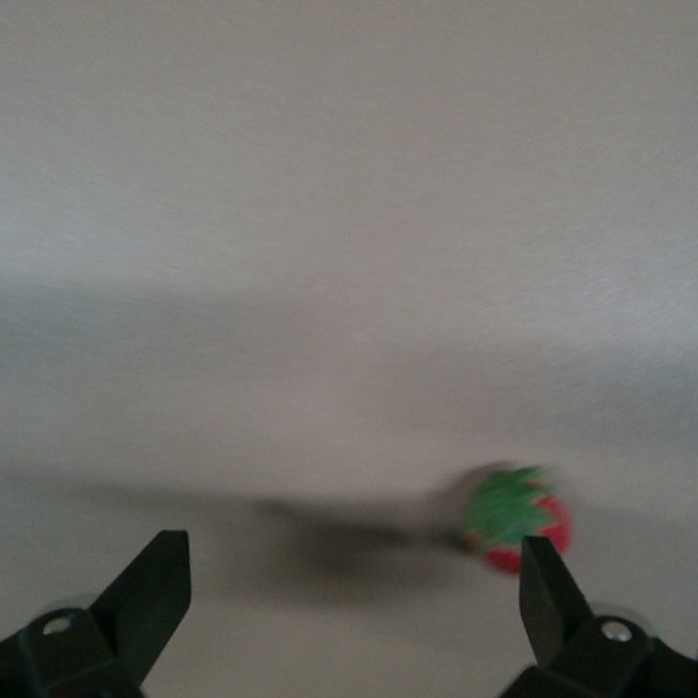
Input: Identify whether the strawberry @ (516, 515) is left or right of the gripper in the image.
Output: Right
